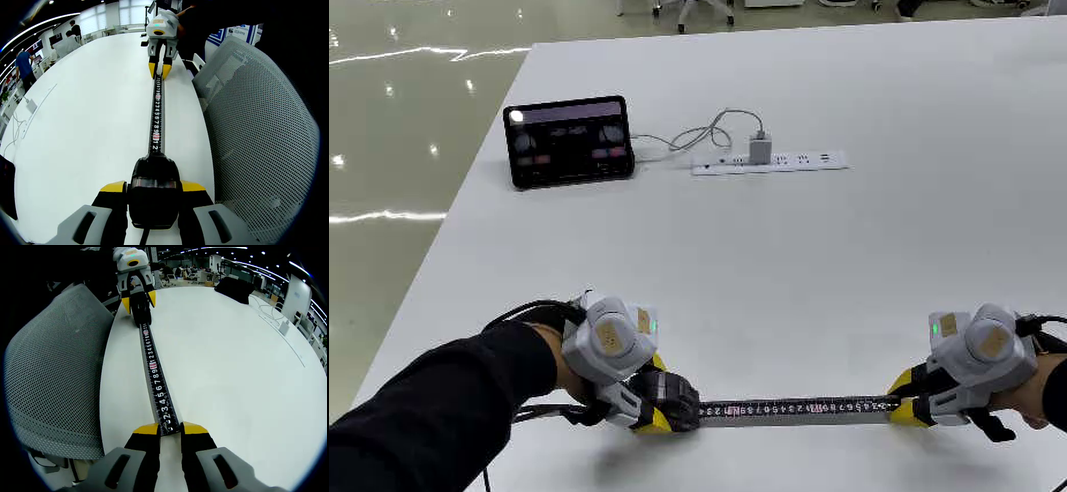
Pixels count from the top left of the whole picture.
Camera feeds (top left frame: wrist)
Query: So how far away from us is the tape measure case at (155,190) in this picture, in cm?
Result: 7.5
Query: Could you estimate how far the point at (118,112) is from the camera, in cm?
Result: 22.2
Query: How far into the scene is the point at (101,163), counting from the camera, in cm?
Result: 16.2
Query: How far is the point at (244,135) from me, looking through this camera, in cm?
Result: 14.9
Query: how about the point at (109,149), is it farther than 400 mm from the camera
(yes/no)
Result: No
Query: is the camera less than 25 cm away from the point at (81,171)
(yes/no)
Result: Yes
